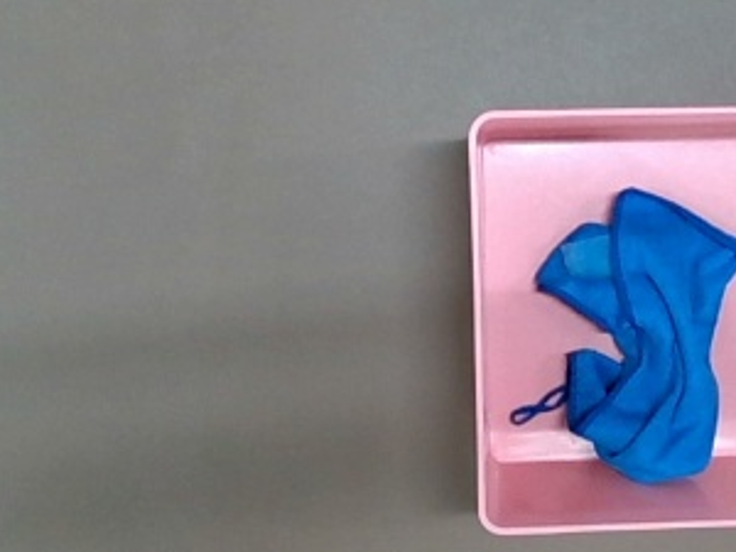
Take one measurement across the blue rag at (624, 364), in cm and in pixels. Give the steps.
True span ≈ 17.1 cm
Opposite edges: (605, 459), (658, 197)
Span in pixels = sqrt((658 - 605)^2 + (459 - 197)^2) = 267 px
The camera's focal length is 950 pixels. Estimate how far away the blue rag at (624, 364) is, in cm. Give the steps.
Depth = focal length * true span / span in pixels = 950 * 17.1 / 267 = 60.8 cm
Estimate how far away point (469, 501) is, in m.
0.647
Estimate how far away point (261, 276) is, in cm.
62.7
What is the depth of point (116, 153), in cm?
61.6
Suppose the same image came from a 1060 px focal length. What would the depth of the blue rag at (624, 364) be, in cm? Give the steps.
Depth = focal length * true span / span in pixels = 1060 * 17.1 / 267 = 67.9 cm
